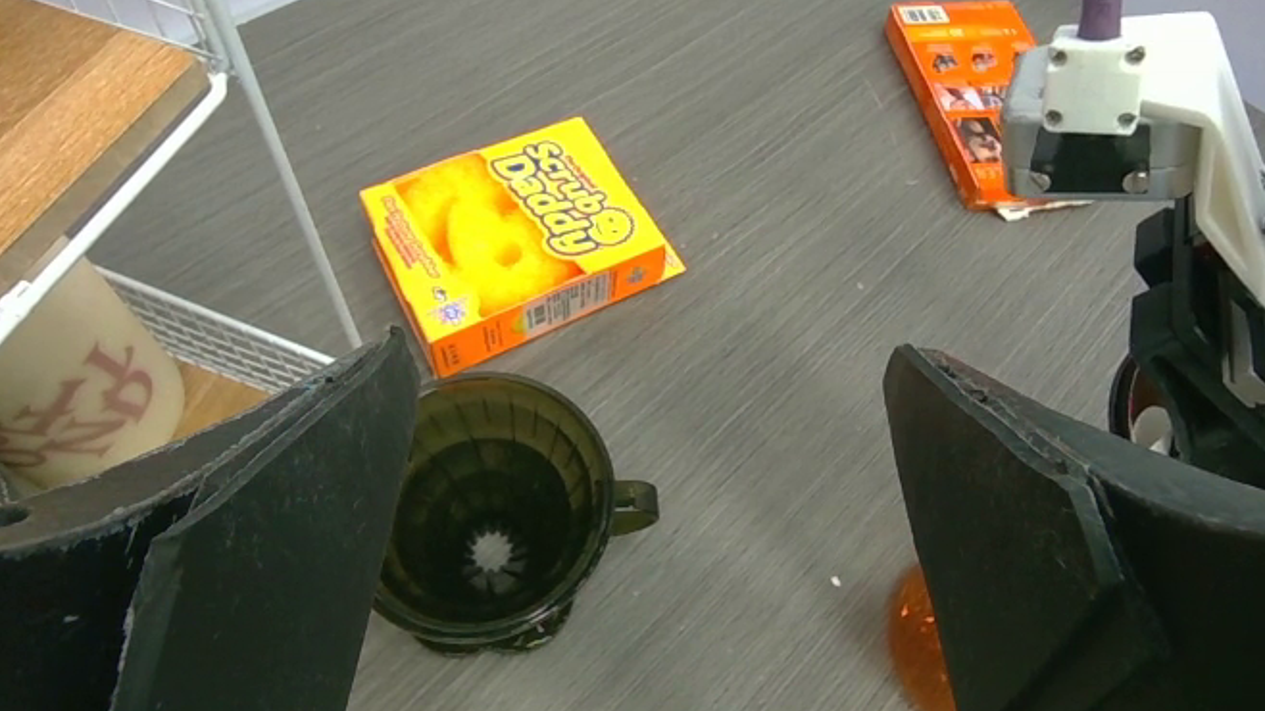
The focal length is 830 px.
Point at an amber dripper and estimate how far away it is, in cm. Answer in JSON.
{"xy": [914, 635], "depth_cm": 38.6}
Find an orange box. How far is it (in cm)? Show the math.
Position in the image: (518, 239)
Edge pixels: (395, 288), (625, 185)
Size in pixels = √((625 - 395)² + (288 - 185)²) = 252 px
Actual size ≈ 13.4 cm
Depth = focal length · actual size / size in pixels = 830 · 13.4 / 252 = 44.1 cm
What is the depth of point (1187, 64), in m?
0.171
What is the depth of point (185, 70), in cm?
20.0
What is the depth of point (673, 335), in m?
0.464
